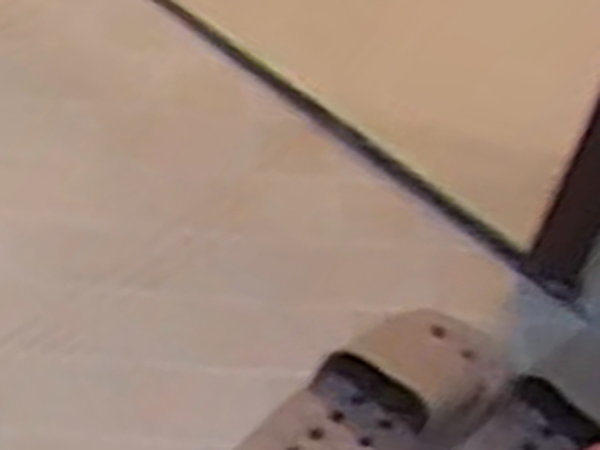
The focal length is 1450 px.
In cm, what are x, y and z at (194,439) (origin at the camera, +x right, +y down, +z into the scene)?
(-8.1, 16.6, 111.8)

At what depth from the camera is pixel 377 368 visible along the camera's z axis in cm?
113.3

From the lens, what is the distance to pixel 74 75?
1375 millimetres

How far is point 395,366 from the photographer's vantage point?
3.704 feet

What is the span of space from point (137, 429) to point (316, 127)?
424 millimetres

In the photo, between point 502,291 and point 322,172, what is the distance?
0.637ft

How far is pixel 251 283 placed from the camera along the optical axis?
1217mm

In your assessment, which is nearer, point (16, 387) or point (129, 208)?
point (16, 387)

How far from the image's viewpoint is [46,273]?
3.838ft

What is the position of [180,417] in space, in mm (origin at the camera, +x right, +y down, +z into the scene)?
(-93, 150, 1124)

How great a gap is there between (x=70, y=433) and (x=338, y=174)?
15.32 inches

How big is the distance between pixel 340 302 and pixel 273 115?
303mm

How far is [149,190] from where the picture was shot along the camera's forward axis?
4.273 ft

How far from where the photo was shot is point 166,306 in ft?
3.851

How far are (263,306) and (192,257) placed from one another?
0.074 meters

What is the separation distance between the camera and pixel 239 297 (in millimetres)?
1202

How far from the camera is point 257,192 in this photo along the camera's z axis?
1.303 meters

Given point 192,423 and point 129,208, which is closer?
point 192,423

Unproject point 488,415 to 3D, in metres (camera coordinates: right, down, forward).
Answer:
(0.145, 0.147, 1.141)
